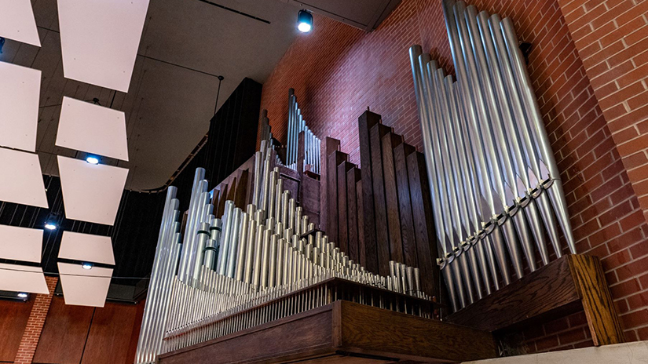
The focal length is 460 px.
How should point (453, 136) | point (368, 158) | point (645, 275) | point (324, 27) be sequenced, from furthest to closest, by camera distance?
point (324, 27), point (368, 158), point (453, 136), point (645, 275)

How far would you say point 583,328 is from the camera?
2.29 meters

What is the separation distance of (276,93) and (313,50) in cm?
140

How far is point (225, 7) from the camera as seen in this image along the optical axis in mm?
7648

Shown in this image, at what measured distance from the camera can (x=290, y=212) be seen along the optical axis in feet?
13.2

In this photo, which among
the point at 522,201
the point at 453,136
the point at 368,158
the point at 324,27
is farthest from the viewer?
the point at 324,27

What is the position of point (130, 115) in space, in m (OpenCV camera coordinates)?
(-4.12, -1.41, 9.78)

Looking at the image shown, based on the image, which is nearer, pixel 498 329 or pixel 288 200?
pixel 498 329

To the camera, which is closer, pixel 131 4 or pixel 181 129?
pixel 131 4

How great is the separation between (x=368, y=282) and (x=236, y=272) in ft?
4.00

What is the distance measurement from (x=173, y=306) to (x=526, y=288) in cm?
323

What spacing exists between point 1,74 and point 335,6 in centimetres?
366

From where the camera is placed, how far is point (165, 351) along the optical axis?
4.22 meters

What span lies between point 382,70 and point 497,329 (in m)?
3.25

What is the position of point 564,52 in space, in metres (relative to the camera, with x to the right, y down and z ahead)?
(1.38, -0.74, 2.64)

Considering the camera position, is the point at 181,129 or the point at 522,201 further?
the point at 181,129

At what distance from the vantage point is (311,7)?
565 cm

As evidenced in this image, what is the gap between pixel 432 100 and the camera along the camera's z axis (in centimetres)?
358

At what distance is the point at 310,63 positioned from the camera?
707 cm

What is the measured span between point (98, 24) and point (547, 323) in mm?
4540

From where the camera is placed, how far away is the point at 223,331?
338 cm

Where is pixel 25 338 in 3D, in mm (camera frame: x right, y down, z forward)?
(-6473, 3399, 9961)

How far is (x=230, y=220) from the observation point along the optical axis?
14.0 feet
